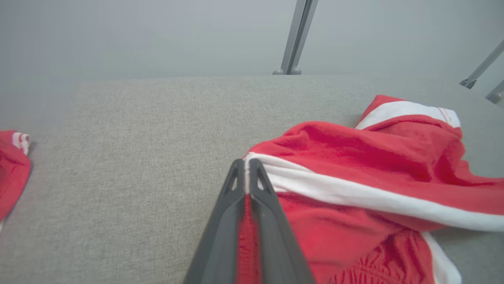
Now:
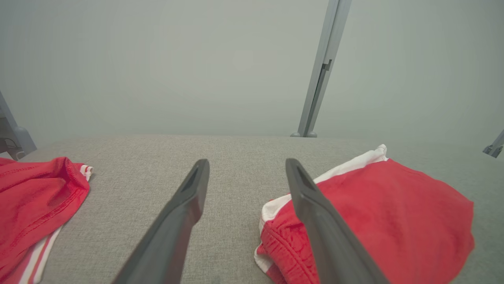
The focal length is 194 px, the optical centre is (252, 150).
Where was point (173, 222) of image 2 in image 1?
on the gripper
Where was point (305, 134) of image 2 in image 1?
[289, 70]
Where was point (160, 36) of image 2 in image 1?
out of view
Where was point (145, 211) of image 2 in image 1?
[110, 186]
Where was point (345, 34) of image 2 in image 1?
out of view
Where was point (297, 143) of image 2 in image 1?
[286, 83]
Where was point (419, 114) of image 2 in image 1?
[409, 46]
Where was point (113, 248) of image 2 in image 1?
[78, 240]
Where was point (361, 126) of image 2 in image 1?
[348, 60]
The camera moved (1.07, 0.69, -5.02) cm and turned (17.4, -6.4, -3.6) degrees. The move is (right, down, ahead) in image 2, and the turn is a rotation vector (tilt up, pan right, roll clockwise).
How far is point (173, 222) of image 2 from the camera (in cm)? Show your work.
In image 1: it moves with the camera, so can't triangulate
Depth by eye ≈ 6.7 cm
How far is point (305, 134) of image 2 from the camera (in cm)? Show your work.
In image 1: (289, 70)
Lens distortion: small
Corrected for the turn = (289, 70) rotated by (-17.4, 6.4, 3.6) degrees = (312, 135)
Disparity in x = 312 - 305 = 7 px, too small to triangulate
Depth by eye ≈ 77.0 cm
